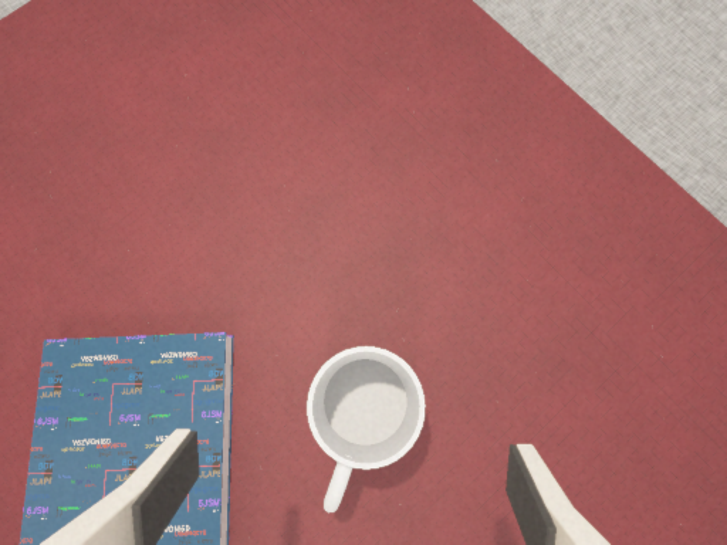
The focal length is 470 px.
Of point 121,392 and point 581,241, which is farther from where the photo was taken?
point 581,241

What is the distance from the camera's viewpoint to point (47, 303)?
1.285ft

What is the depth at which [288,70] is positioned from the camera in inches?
17.52

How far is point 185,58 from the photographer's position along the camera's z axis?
448mm

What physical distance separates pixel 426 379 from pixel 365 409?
55mm

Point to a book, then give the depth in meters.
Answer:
(122,425), 0.346 meters

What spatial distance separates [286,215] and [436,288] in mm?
146

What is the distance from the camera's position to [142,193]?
1.361 feet

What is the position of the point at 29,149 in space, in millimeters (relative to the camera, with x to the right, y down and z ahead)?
(-306, -112, 425)

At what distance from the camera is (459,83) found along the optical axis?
442 mm

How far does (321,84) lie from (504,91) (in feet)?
0.569

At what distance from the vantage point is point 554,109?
1.428 ft

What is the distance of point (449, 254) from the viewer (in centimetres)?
40.2

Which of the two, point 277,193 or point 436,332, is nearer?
point 436,332

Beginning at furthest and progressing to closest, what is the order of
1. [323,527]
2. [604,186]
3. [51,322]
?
1. [604,186]
2. [51,322]
3. [323,527]

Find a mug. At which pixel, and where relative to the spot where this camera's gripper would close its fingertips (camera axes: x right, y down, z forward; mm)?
[364,412], offset (5, 48, 212)

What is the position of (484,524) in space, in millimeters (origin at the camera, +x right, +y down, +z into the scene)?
(92, 191, 352)

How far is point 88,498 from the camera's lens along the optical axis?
334mm

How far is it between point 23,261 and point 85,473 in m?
0.190
